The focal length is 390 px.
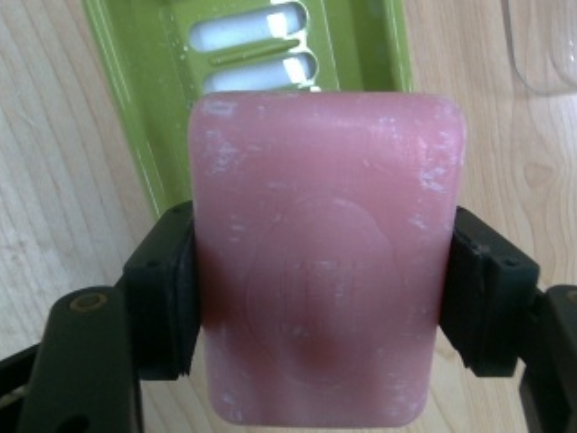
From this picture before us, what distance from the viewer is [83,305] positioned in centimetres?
6.5

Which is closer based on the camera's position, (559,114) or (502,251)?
(502,251)

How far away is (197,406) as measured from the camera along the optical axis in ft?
0.580

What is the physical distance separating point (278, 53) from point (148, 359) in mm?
111

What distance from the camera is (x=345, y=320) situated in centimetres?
7.4

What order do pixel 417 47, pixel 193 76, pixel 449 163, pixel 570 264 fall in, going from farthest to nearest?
pixel 570 264, pixel 417 47, pixel 193 76, pixel 449 163

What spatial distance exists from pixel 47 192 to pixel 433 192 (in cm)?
14.3

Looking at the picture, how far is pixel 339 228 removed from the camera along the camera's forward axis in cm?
6.9

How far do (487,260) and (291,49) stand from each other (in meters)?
0.103

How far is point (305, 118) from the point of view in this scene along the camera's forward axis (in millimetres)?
65

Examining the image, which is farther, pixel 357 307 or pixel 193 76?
pixel 193 76

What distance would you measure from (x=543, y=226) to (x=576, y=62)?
2.88 inches

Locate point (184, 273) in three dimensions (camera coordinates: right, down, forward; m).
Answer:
(-0.019, 0.010, 0.072)

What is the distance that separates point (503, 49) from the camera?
0.163 metres

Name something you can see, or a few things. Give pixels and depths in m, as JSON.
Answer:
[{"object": "green soap dish", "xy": [143, 109], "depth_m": 0.118}]

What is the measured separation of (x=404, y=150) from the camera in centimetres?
6.4

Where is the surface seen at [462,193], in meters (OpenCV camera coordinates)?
(0.078, -0.010, 0.174)

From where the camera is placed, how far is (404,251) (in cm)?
7.1
